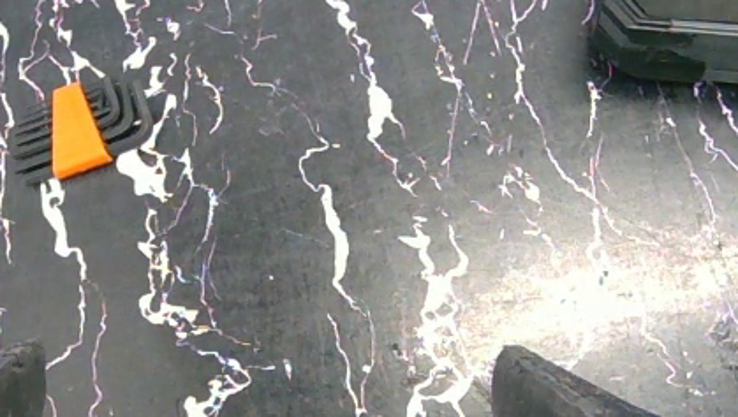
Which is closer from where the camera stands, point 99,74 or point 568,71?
point 568,71

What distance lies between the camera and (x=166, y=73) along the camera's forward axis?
1.337 feet

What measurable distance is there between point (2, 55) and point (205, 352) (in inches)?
8.50

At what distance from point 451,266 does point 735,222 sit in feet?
0.403

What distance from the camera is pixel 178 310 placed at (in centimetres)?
36.8

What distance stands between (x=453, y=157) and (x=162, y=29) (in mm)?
175

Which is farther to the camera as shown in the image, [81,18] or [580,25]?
[81,18]

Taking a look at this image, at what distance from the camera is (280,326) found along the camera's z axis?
36.1cm

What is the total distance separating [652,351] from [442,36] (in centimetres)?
17.9

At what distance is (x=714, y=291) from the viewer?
34.4 centimetres

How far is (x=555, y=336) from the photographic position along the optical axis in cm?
34.6

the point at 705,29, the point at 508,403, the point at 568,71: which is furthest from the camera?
the point at 568,71

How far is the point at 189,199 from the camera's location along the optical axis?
38.5 cm

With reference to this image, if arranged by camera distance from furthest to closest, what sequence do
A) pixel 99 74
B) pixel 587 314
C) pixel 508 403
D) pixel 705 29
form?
pixel 99 74 → pixel 587 314 → pixel 705 29 → pixel 508 403

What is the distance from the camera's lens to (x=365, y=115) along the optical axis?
0.387m

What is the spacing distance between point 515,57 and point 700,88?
0.084m

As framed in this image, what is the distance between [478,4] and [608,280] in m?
0.151

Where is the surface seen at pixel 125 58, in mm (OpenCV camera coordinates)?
(-134, -82, 413)

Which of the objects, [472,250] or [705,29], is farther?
[472,250]

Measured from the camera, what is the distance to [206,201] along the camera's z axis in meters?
0.383

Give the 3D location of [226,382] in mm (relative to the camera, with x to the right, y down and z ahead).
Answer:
(-68, 84, 355)

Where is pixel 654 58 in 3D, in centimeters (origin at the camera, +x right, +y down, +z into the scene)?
(12.1, -6.3, 34.9)

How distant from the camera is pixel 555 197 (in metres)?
0.364
